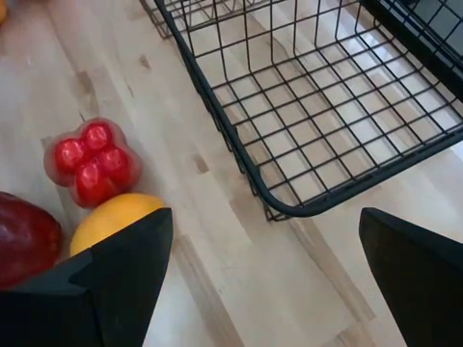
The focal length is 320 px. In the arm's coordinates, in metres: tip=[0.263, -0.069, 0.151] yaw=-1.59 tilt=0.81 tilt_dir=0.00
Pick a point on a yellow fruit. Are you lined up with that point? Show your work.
Yellow fruit: at (116, 221)
Where the gripper would land, going straight down: (260, 282)
Offset right in the image ≈ -0.104 m
Offset up in the image ≈ 0.034 m
Image right, in the arm's axes = (cos(yaw), sin(yaw)) = (cos(-1.59), sin(-1.59)) = (-0.019, -1.000)
Image up, in the arm's axes = (-sin(yaw), cos(yaw)) = (1.000, -0.019)
Move = offset right × image right + offset up × image up = -0.104 × (-0.019, -1.000) + 0.034 × (1.000, -0.019) = (0.036, 0.103) m
Goal = tip + move = (0.263, -0.069) + (0.036, 0.103) = (0.299, 0.034) m
Length of the move = √(0.036² + 0.103²) = 0.109 m
Lined up (within 0.02 m)? 0.109 ≥ 0.02, so no
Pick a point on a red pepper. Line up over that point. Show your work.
Red pepper: at (93, 163)
Where the gripper would land, going straight down: (260, 282)
Offset right in the image ≈ -0.120 m
Offset up in the image ≈ 0.071 m
Image right, in the arm's axes = (cos(yaw), sin(yaw)) = (cos(-1.59), sin(-1.59)) = (-0.019, -1.000)
Image up, in the arm's axes = (-sin(yaw), cos(yaw)) = (1.000, -0.019)
Move = offset right × image right + offset up × image up = -0.120 × (-0.019, -1.000) + 0.071 × (1.000, -0.019) = (0.073, 0.119) m
Goal = tip + move = (0.263, -0.069) + (0.073, 0.119) = (0.336, 0.050) m
Length of the move = √(0.073² + 0.119²) = 0.140 m
Lined up before the move (within 0.02 m)? 0.140 ≥ 0.02, so no
